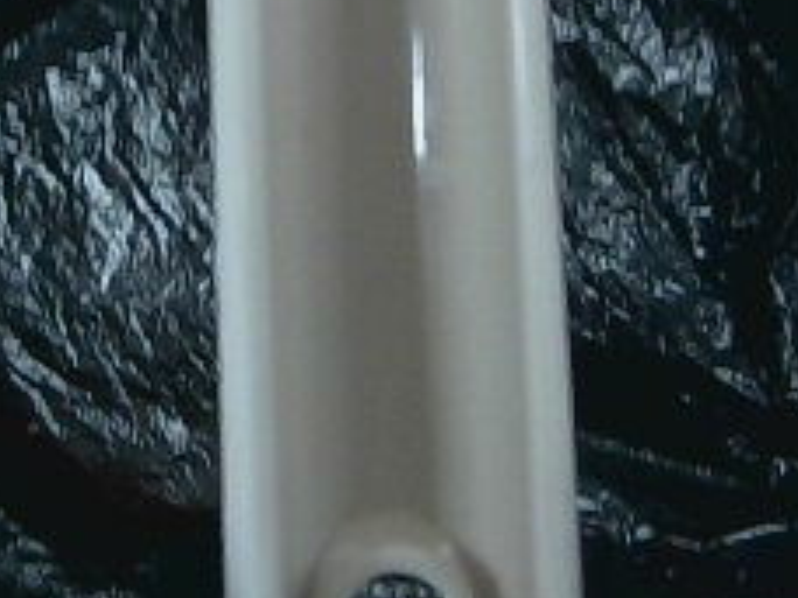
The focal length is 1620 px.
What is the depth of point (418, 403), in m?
0.147
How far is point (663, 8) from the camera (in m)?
0.376
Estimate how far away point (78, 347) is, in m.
0.384
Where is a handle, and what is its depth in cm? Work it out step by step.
Location: (397, 361)
Edges: (222, 284), (557, 278)
Apparent size = √((557 - 222)² + (284 - 278)²) = 335 px
Actual size ≈ 3.0 cm
Depth = focal length × actual size / apparent size = 1620 × 3.0 / 335 = 14.5 cm
